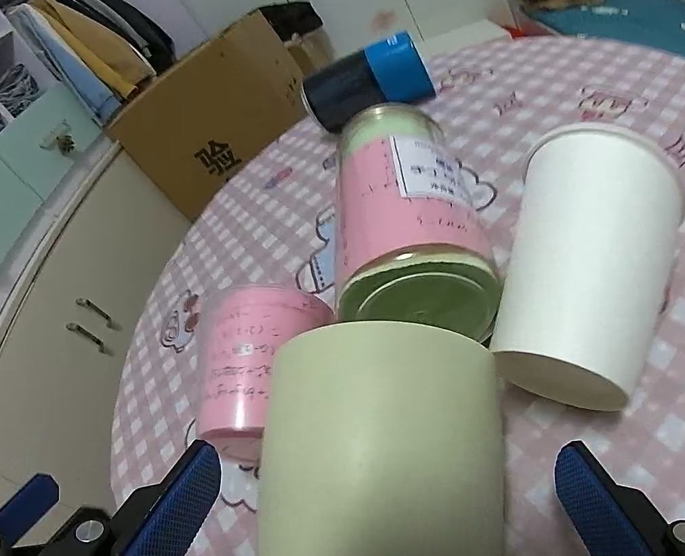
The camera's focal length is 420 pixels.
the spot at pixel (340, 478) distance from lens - 9 cm.
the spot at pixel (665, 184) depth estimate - 11 cm.
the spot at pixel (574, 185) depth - 12 cm.
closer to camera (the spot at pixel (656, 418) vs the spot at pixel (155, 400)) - The spot at pixel (656, 418).
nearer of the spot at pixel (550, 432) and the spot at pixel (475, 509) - The spot at pixel (475, 509).
